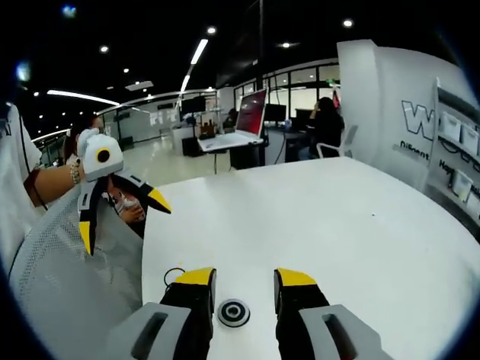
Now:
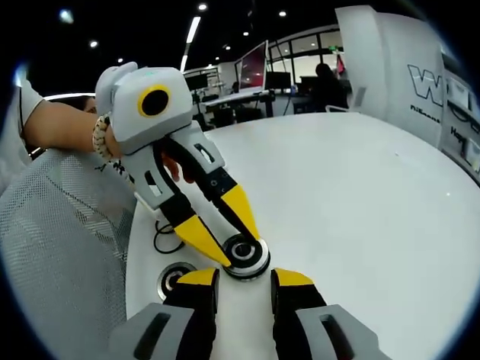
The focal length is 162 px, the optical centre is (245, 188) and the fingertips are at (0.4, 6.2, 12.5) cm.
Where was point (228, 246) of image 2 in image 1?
[223, 307]
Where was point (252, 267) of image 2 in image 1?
[239, 321]
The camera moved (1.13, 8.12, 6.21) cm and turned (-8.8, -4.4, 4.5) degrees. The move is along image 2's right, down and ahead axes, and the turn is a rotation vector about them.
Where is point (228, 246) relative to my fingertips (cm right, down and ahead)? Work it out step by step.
Same point in image 1: (223, 307)
Lens distortion: too large to triangulate
Depth by eye ≈ 13.1 cm
Right of the camera ≈ -1.5 cm
Down from the camera ≈ 4.9 cm
Offset = (right, down, depth) - fingertips = (-1.5, 4.9, 13.1) - (0.4, 6.2, 12.5) = (-1.9, -1.3, 0.6) cm
Between the fingers? maybe
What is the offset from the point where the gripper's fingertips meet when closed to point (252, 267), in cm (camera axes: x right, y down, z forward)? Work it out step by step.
Same point in image 1: (239, 321)
Lens distortion: too large to triangulate
Depth by eye ≈ 11.4 cm
Right of the camera ≈ 0.6 cm
Down from the camera ≈ 6.0 cm
Offset = (right, down, depth) - fingertips = (0.6, 6.0, 11.4) - (0.4, 6.2, 12.5) = (0.2, -0.2, -1.1) cm
Between the fingers? yes
